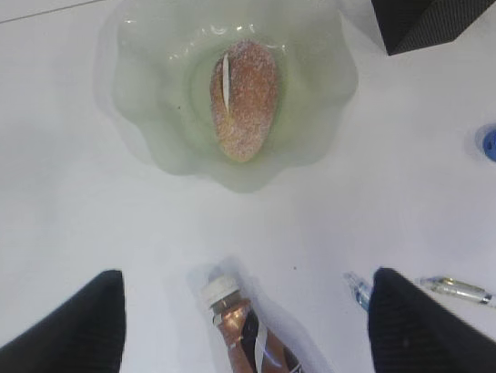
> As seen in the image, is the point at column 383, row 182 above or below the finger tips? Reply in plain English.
In the image, the point at column 383, row 182 is above the finger tips.
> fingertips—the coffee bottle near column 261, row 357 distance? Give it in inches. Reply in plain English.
Distance from the fingertips to the coffee bottle near column 261, row 357: 10.6 inches.
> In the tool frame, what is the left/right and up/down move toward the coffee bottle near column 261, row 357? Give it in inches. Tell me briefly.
Move 0.6 inches to the right and 7.5 inches down.
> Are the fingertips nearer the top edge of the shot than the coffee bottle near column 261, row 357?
Yes.
